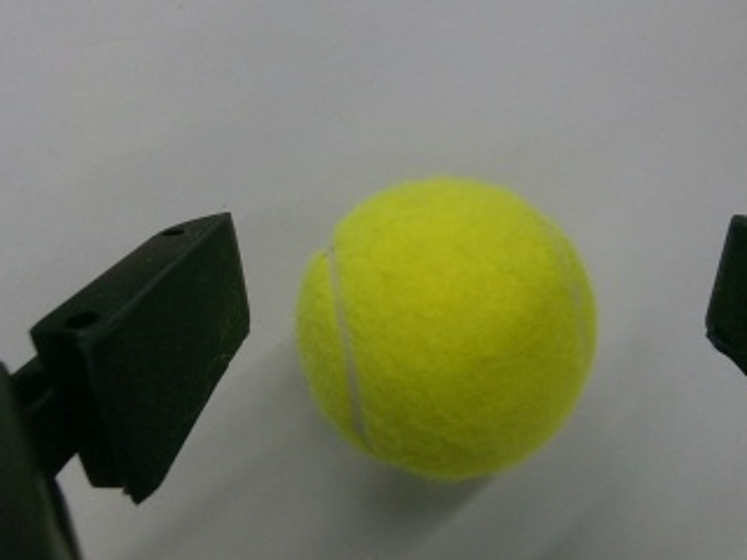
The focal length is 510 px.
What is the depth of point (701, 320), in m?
0.16
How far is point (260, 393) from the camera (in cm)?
13.8
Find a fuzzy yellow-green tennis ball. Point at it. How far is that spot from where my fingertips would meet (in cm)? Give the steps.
Where the fingertips would meet: pixel (468, 258), depth ≈ 10.8 cm
Fuzzy yellow-green tennis ball: pixel (447, 320), depth ≈ 8.6 cm
Forward = object depth − fingertip depth = 8.6 − 10.8 = -2.2 cm
Right of the fingertips ≈ -0.4 cm
Down from the fingertips ≈ 1.2 cm
Straight-line distance = √(forward² + right² + down²) = √((-2.2)² + (-0.4)² + 1.2²) = 2.5 cm
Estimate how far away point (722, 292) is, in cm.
9.2
